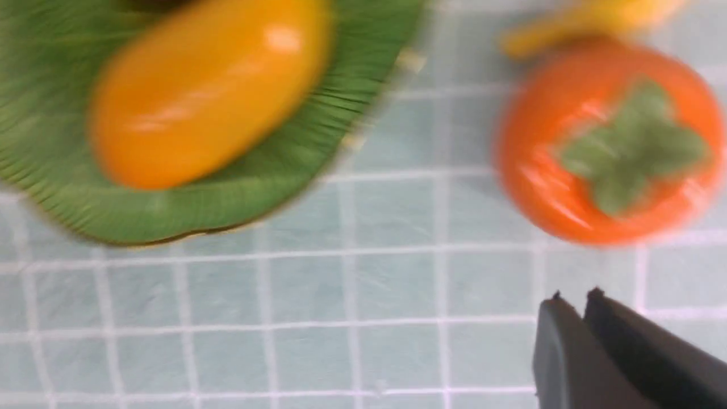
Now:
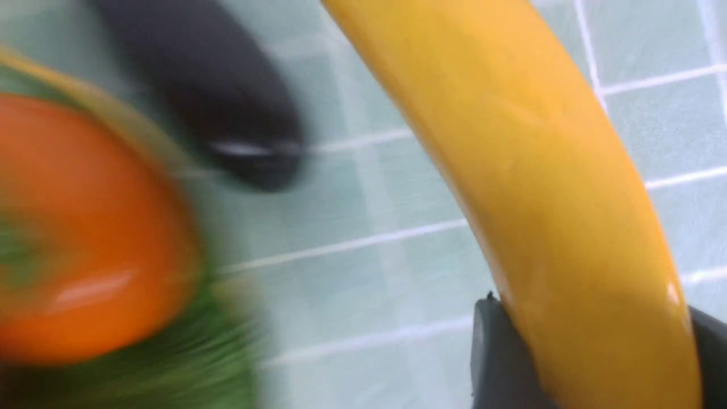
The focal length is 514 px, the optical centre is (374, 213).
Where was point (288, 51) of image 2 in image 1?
out of view
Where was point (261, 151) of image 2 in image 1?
out of view
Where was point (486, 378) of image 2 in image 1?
on the gripper
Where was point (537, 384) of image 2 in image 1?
on the gripper
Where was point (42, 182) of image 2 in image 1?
out of view
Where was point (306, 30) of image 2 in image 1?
out of view
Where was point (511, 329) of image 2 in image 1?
on the gripper
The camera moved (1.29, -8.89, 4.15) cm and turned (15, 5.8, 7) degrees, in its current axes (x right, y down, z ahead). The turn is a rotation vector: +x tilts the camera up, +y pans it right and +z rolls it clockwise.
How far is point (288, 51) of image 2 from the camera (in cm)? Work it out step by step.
Match in image 1: out of view, so can't triangulate
Depth by eye ≈ 22.3 cm
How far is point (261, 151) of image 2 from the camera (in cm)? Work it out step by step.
Match in image 1: out of view, so can't triangulate
Depth by eye ≈ 19.1 cm
